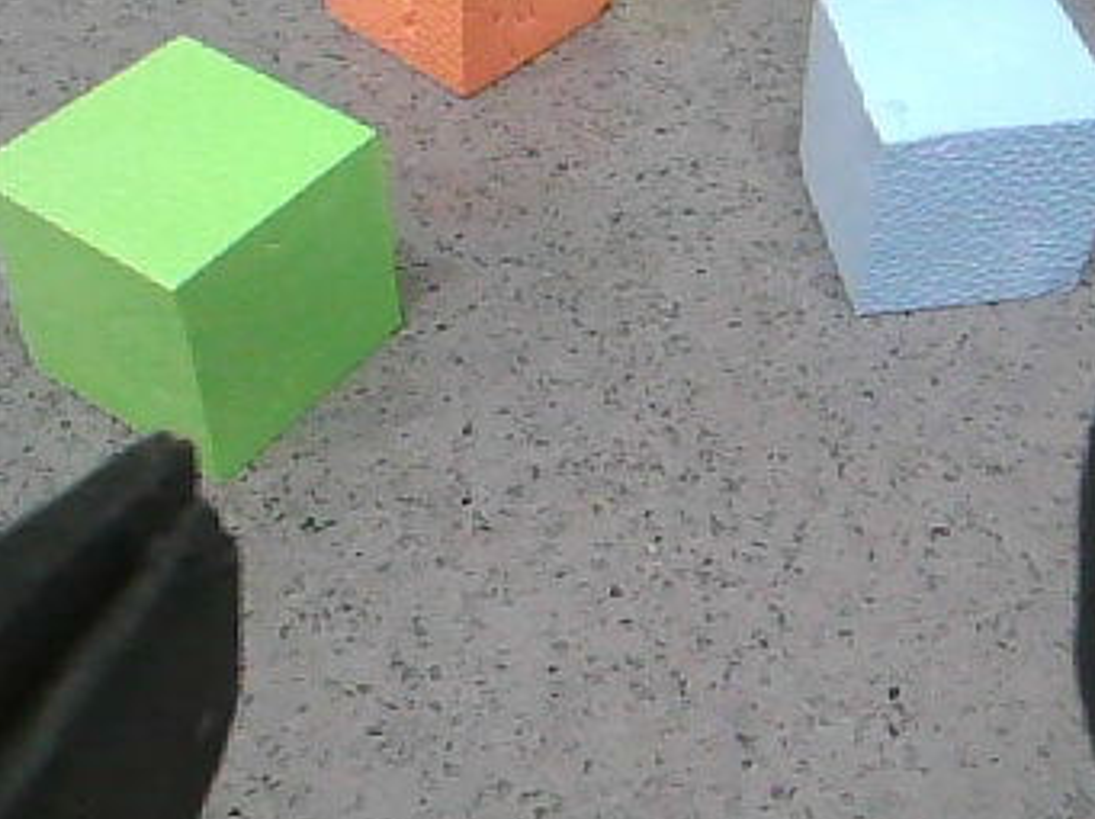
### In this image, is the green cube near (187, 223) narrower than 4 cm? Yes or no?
no

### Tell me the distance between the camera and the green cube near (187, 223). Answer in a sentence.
The camera is 32.0 cm from the green cube near (187, 223).

